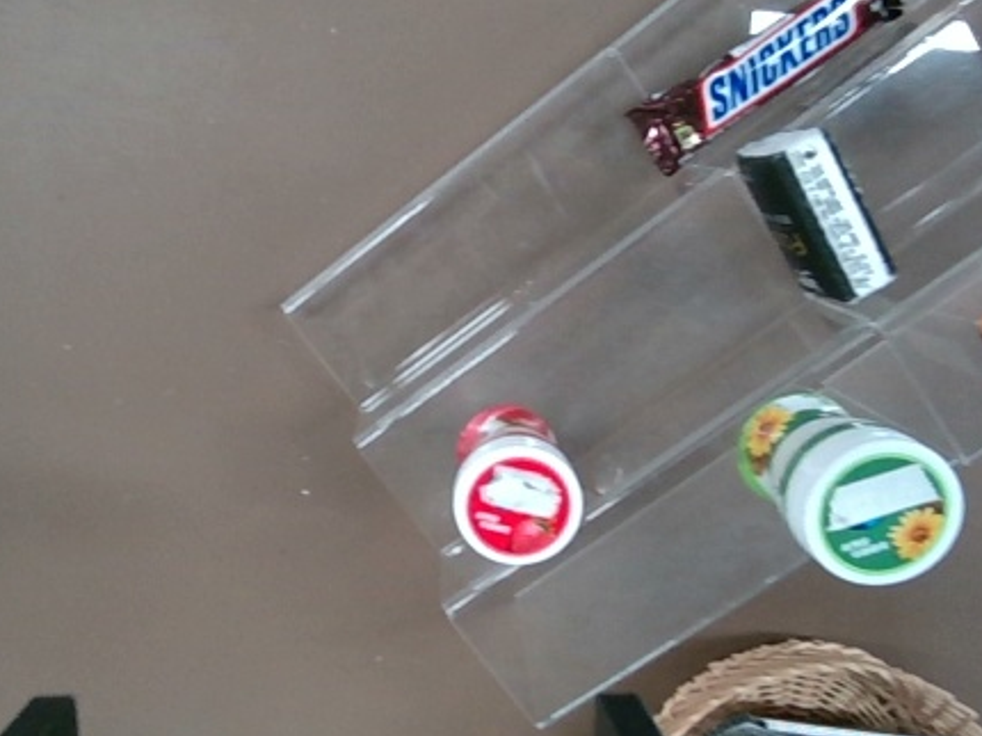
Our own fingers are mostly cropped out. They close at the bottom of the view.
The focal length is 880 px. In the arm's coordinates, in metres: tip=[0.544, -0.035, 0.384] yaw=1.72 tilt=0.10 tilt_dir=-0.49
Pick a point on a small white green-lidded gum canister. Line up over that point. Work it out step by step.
Small white green-lidded gum canister: at (871, 499)
Where the gripper would land: (420, 353)
Error right in the picture ~ 0.165 m
Error up in the picture ~ -0.018 m
Picture right, in the arm's axes = (cos(yaw), sin(yaw)) = (cos(1.72), sin(1.72)) = (-0.149, 0.989)
Picture up, in the arm's axes = (-sin(yaw), cos(yaw)) = (-0.989, -0.149)
Move = error right * picture right + error up * picture up = 0.165 * (-0.149, 0.989) + (-0.018) * (-0.989, -0.149) = (-0.007, 0.166) m
New position = tip + move = (0.544, -0.035) + (-0.007, 0.166) = (0.537, 0.131) m
Length of the move = sqrt((-0.007)**2 + 0.166**2) = 0.166 m
Lined up already (within 0.02 m)? 0.166 >= 0.02, so no
